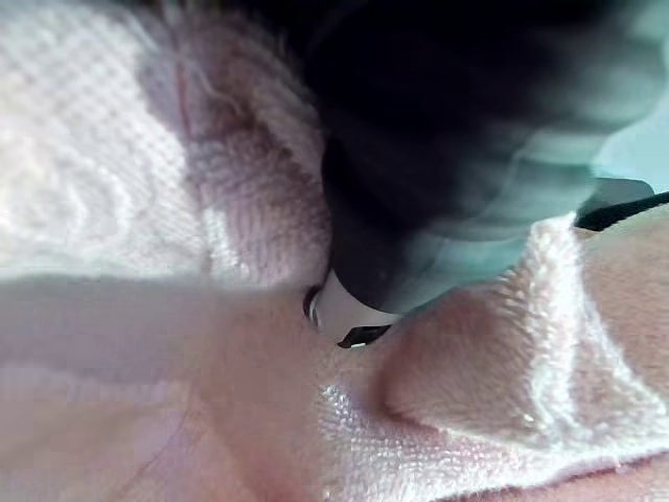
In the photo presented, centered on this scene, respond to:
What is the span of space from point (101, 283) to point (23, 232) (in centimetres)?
2.5

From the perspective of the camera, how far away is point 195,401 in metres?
0.11

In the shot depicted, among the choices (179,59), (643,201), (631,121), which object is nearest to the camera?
(631,121)

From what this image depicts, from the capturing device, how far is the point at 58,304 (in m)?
0.10

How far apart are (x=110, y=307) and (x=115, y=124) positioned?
0.05 metres

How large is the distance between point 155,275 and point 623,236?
150 mm

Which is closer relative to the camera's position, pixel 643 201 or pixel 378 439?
pixel 378 439

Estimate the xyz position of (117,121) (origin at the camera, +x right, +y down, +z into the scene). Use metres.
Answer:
(-0.061, -0.038, 0.085)

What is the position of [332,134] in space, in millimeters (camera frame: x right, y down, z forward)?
(-2, -26, 64)

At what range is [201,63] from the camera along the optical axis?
0.254 ft

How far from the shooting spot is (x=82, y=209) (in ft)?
0.30

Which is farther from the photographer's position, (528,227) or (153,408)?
(153,408)

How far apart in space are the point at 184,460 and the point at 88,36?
0.405 feet

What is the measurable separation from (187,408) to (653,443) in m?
0.14

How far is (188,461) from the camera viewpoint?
10.5cm

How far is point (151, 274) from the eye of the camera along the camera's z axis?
0.314 feet

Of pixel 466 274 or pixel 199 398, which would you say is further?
pixel 199 398

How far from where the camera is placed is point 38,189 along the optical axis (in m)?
0.09

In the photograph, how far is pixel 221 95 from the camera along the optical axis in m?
0.08

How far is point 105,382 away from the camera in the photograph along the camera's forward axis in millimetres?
101

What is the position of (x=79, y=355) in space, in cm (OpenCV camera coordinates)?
(-8.5, 3.0, 10.1)

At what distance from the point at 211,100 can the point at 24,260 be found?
0.08m

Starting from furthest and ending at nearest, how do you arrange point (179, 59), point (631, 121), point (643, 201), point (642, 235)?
1. point (643, 201)
2. point (642, 235)
3. point (179, 59)
4. point (631, 121)
